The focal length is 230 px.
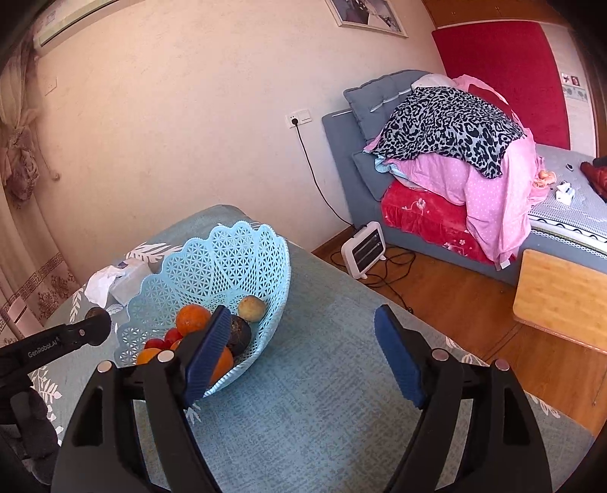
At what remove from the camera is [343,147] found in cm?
136.1

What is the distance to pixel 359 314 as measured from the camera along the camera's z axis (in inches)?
7.16

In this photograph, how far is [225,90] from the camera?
991mm

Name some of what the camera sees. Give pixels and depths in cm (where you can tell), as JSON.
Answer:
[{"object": "basket", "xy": [213, 262], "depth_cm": 28.2}, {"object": "wooden stool", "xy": [562, 296]}, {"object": "small heater", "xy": [364, 250], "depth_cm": 128.3}]

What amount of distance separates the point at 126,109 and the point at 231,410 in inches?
50.85

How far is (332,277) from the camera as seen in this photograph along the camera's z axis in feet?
0.780

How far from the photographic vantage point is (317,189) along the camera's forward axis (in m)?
1.463

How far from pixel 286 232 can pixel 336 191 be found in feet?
1.499

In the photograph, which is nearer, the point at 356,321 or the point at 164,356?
the point at 164,356

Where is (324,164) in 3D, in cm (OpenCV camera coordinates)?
(15.6, -54.6, 144.1)

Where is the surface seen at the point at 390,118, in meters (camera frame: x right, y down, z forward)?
(0.558, -0.811, 1.215)

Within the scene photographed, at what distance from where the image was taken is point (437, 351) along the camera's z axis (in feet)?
0.227

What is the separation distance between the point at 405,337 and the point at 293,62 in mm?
1598

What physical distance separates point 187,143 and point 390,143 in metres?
1.104

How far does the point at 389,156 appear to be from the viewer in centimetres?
116.5

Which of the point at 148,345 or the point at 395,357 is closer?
the point at 395,357

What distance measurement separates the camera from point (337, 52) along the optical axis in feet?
4.073

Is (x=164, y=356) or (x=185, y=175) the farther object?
(x=185, y=175)
